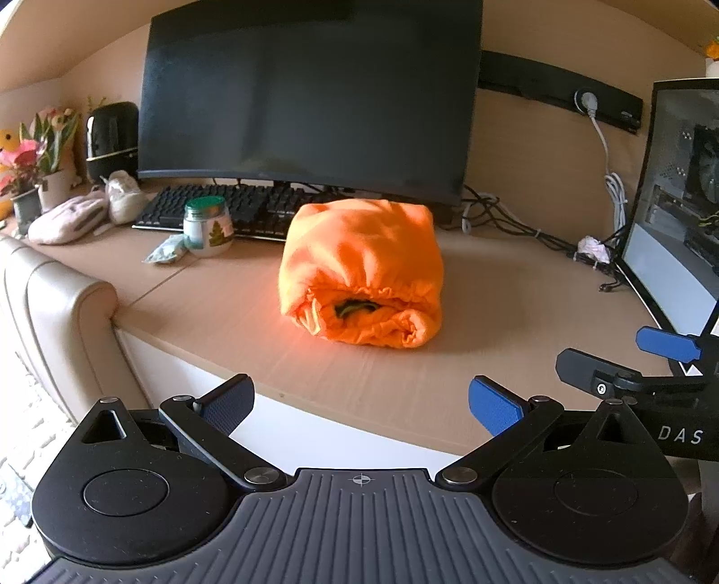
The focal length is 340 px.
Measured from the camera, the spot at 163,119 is 59 centimeters away.
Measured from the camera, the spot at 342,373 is 31 centimeters away.
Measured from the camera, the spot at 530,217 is 63 centimeters away.
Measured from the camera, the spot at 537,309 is 42 centimeters away.
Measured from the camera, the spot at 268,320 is 37 centimeters away.
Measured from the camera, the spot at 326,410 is 27 centimeters away.
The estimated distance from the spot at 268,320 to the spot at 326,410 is 14 centimeters.
